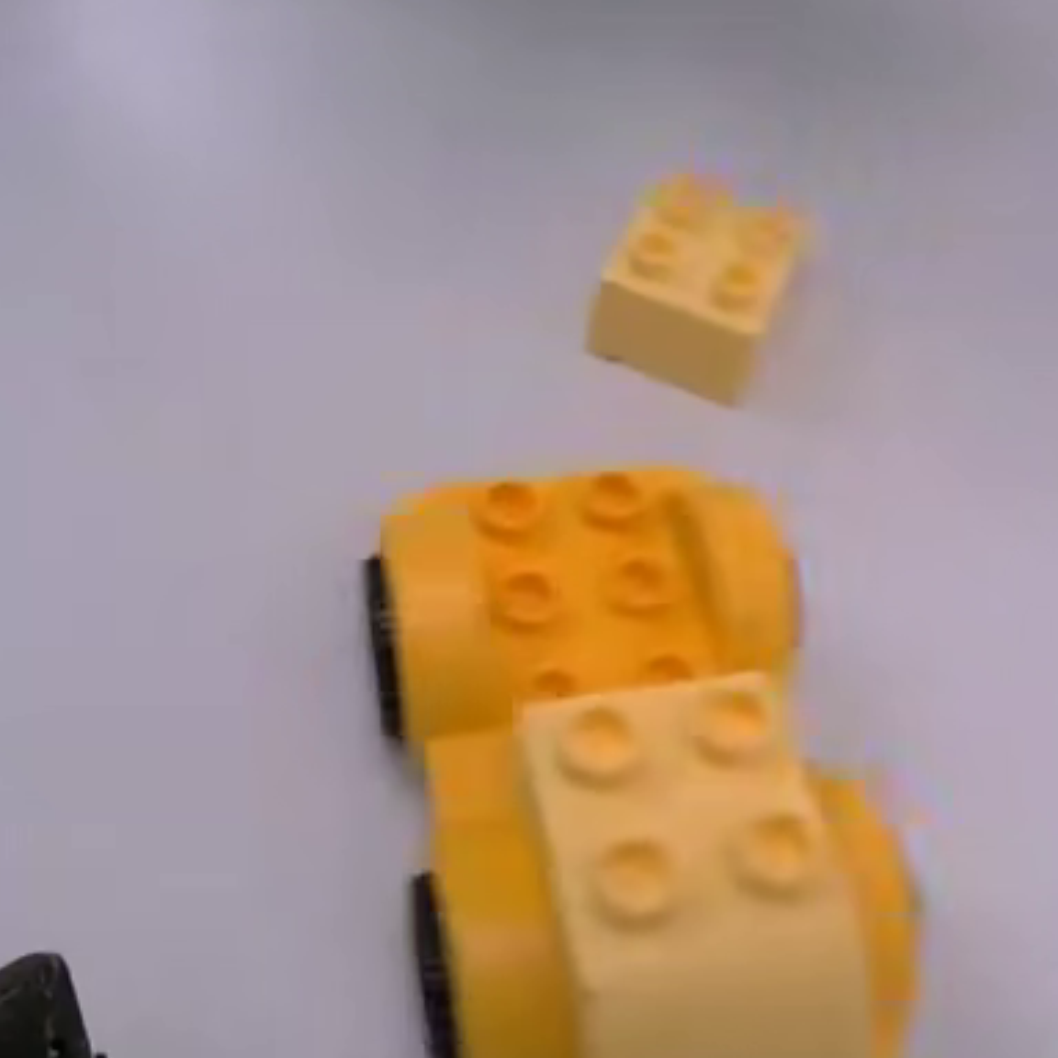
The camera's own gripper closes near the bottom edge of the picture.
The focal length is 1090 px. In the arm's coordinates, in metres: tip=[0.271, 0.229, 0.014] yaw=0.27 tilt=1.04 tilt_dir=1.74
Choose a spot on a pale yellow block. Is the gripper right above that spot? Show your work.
Pale yellow block: pixel (698, 907)
Going straight down, the gripper lands at: (582, 1055)
Error right in the image ≈ 0.011 m
Error up in the image ≈ 0.014 m
Image right, in the arm's axes = (cos(yaw), sin(yaw)) = (cos(0.27), sin(0.27)) = (0.964, 0.267)
Image up, in the arm's axes = (-sin(yaw), cos(yaw)) = (-0.267, 0.964)
Move = error right × image right + error up × image up = 0.011 × (0.964, 0.267) + 0.014 × (-0.267, 0.964) = (0.007, 0.016) m
New position = tip + move = (0.271, 0.229) + (0.007, 0.016) = (0.278, 0.245) m
Distance to move = √(0.007² + 0.016²) = 0.017 m
Lined up (within 0.02 m)? 0.017 < 0.02, so yes
